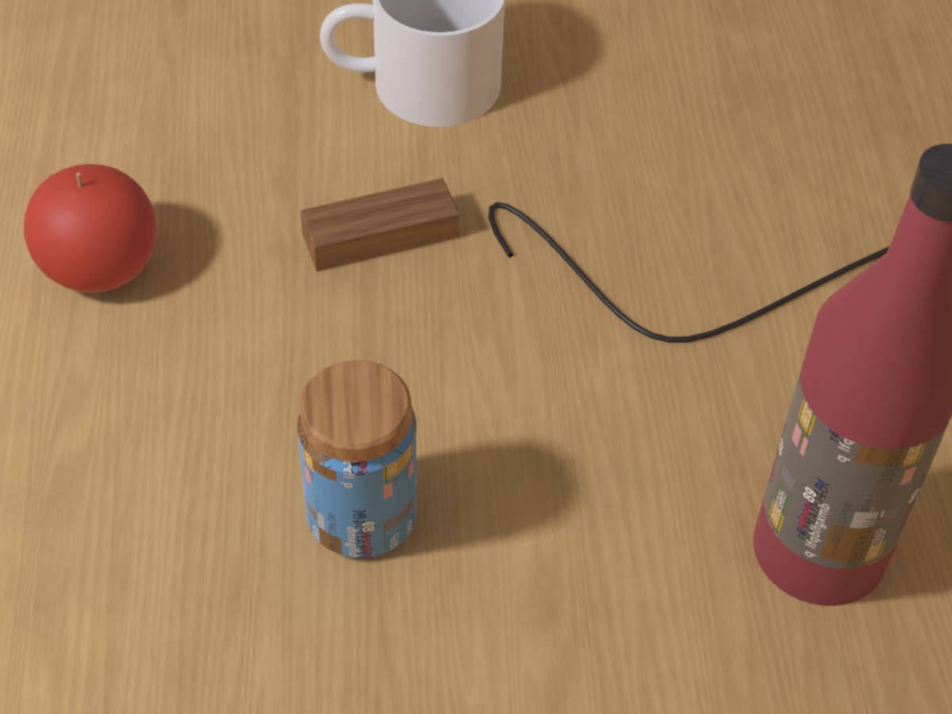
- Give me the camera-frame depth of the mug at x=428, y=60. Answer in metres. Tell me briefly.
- Maybe 1.083m.
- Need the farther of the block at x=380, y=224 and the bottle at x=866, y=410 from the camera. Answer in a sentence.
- The block sits farther back.
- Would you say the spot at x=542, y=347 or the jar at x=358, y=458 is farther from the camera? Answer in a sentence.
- It would be the spot at x=542, y=347.
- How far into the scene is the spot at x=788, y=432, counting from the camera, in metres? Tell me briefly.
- Estimated at 0.836m.
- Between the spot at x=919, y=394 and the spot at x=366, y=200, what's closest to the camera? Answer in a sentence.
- The spot at x=919, y=394 is the nearer one.
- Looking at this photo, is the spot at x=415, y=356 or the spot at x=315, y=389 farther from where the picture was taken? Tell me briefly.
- The spot at x=415, y=356, by depth.
